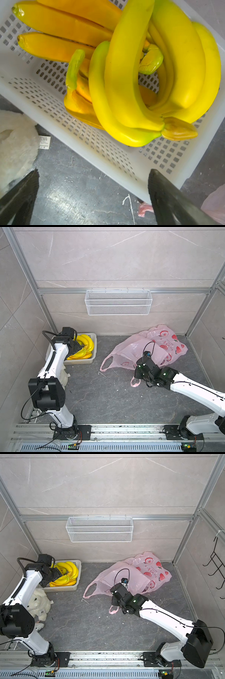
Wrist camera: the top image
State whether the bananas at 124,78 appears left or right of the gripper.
The side of the gripper that the bananas at 124,78 is on is the right.

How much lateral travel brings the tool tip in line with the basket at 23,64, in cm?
The sideways correction needed to align the end effector with the basket at 23,64 is 12.4cm left.

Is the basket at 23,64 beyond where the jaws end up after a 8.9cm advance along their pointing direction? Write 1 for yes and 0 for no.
1

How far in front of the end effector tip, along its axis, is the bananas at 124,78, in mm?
The forward distance from the fingertips along the gripper's pointing direction to the bananas at 124,78 is 88mm.

